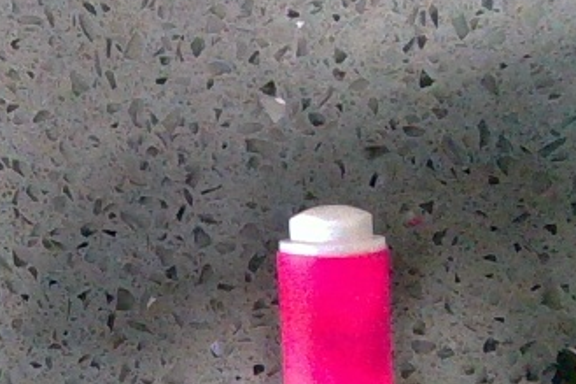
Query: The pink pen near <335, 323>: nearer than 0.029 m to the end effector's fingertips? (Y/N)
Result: Y
